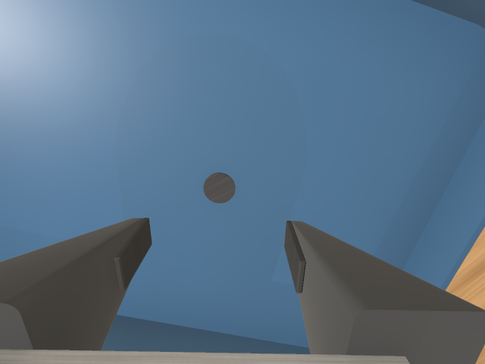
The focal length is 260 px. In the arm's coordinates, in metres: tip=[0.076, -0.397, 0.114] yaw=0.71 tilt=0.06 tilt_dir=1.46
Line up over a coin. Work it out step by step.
Coin: pixel (219, 187)
Going straight down, the gripper lands at: (221, 195)
Offset right in the image ~ -0.002 m
Offset up in the image ~ 0.006 m
Image right, in the arm's axes = (cos(yaw), sin(yaw)) = (cos(0.71), sin(0.71)) = (0.758, 0.652)
Image up, in the arm's axes = (-sin(yaw), cos(yaw)) = (-0.652, 0.758)
Move = offset right * image right + offset up * image up = -0.002 * (0.758, 0.652) + 0.006 * (-0.652, 0.758) = (-0.005, 0.003) m
Goal = tip + move = (0.076, -0.397) + (-0.005, 0.003) = (0.071, -0.394) m
Distance to move = sqrt((-0.005)**2 + 0.003**2) = 0.006 m
Lined up already (within 0.02 m)? 0.006 < 0.02, so yes
